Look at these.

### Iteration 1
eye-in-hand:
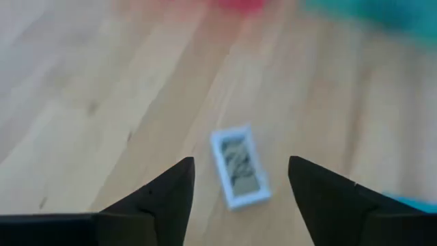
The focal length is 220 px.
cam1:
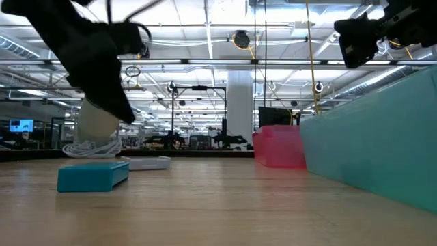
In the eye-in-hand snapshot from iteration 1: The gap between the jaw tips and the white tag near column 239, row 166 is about 3.0 inches.

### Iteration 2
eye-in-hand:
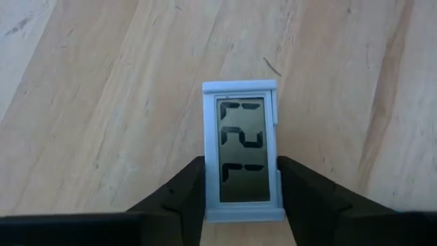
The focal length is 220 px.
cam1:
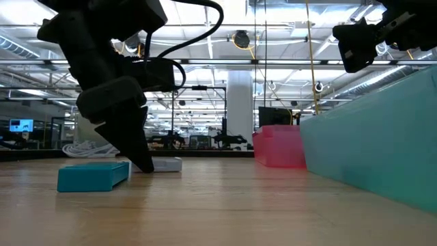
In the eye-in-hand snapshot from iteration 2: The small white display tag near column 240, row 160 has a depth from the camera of 3.6 inches.
